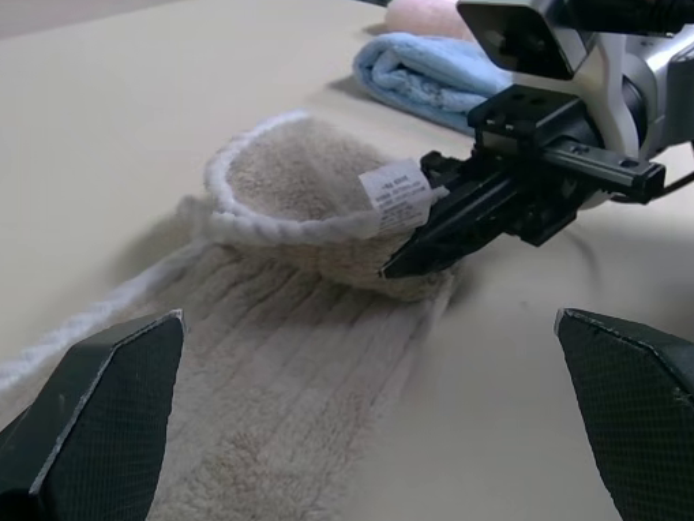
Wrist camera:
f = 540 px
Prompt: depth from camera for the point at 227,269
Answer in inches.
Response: 9.0 in

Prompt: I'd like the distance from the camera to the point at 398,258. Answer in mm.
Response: 200 mm

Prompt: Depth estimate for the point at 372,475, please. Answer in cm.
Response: 16.7 cm

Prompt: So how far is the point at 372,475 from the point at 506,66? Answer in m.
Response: 0.166 m

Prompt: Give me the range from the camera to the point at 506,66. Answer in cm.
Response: 22.2 cm

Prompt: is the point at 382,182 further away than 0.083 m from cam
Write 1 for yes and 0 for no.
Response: 1

